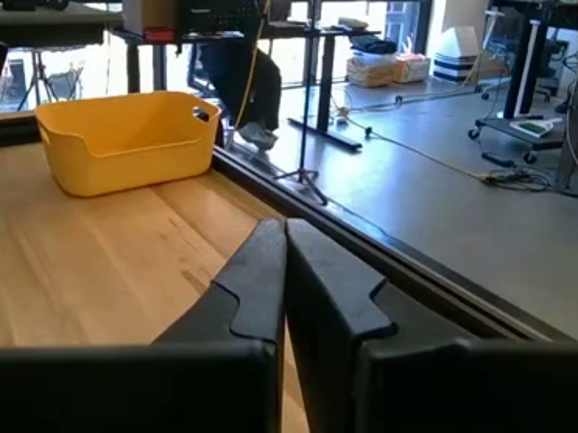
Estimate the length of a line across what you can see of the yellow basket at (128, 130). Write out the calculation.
Physical size ≈ 18.7 cm
Opposite edges: (46, 152), (213, 134)
Apparent size = √((213 - 46)² + (152 - 134)²) = 168 px
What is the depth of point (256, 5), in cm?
241.1
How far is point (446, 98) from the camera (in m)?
4.63
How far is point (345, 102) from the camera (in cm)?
445.8
